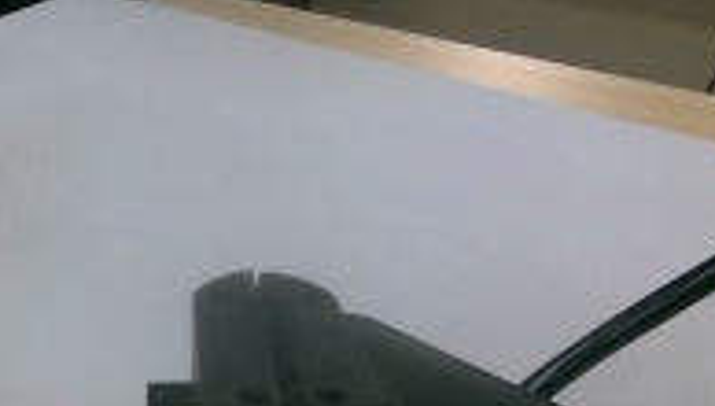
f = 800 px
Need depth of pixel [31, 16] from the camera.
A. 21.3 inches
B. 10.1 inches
A
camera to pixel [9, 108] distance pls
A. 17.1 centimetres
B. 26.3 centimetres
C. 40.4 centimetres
C
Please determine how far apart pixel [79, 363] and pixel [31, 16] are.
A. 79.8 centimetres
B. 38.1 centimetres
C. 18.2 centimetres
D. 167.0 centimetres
B
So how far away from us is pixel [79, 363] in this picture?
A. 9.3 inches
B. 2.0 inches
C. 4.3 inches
A
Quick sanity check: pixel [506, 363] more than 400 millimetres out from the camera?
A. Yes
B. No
B
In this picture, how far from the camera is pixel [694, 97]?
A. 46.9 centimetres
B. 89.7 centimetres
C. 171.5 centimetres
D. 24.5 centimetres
A
